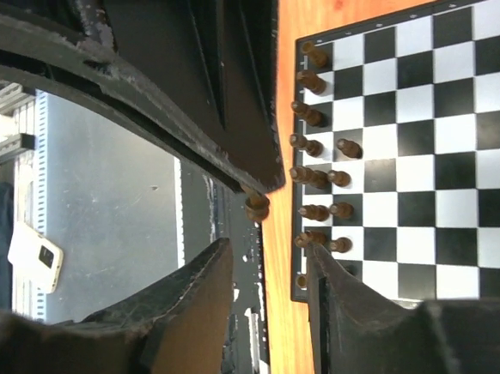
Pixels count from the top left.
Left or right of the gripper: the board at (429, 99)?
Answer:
right
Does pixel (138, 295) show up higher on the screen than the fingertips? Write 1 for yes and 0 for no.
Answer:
0
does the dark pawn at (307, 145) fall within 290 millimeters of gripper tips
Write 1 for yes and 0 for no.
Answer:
1
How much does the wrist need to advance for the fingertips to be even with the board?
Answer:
around 197 millimeters
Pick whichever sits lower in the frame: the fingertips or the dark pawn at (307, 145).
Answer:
the fingertips
